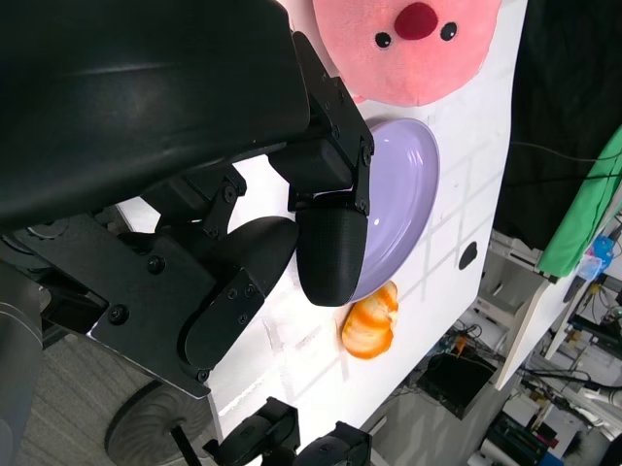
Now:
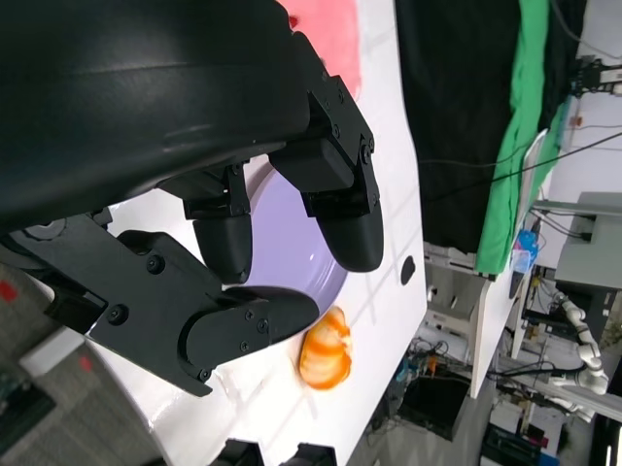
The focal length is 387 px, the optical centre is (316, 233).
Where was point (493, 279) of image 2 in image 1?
[554, 280]
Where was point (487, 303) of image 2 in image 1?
[540, 303]
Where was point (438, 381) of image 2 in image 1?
[463, 361]
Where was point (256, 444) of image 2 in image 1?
[295, 408]
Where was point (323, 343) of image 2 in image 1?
[370, 315]
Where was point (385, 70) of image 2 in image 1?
[505, 36]
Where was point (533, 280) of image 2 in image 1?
[592, 286]
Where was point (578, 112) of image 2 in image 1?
out of view
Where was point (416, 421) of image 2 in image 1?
[430, 393]
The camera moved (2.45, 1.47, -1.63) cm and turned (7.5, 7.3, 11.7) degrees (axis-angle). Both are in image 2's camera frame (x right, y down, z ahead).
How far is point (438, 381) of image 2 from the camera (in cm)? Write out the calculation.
Same point in image 1: (463, 361)
Lens distortion: small
Without the rotation = (463, 361) rotated by (-7.5, -7.3, -11.7) degrees = (442, 384)
Shift in x = 442 - 438 = 4 px, too small to triangulate
Depth ≈ 287.9 cm
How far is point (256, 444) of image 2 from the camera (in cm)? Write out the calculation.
Same point in image 1: (295, 408)
Lens distortion: small
Without the rotation = (295, 408) rotated by (-7.5, -7.3, -11.7) degrees = (287, 481)
Shift in y = 481 - 444 = 37 px
Pixels from centre = 481 - 233 = 248 px
Depth = (focal length · move down - pixels from centre · move ahead) / shift = (387 · 1.47 - 248 · (-1.63)) / 37 = (568.89 - (-404.24)) / 37 = 973.13 / 37 = 26.3 cm
